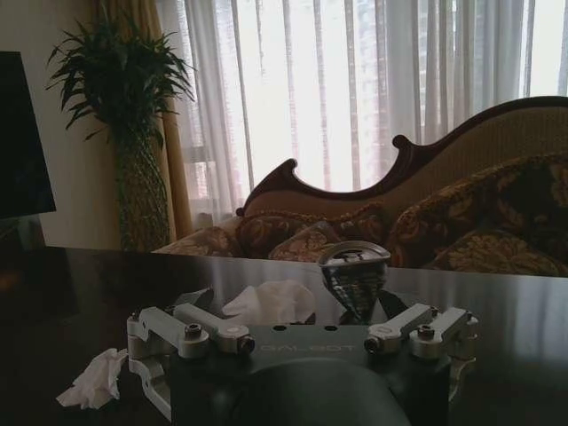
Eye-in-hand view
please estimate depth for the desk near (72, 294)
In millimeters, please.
~515 mm
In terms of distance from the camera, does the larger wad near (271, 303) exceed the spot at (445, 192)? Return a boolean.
False
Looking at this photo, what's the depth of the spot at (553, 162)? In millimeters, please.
~1161 mm
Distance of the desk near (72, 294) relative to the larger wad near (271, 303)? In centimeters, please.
~33.6 cm
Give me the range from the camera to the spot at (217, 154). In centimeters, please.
~262.2 cm
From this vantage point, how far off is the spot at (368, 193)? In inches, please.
~65.3 in
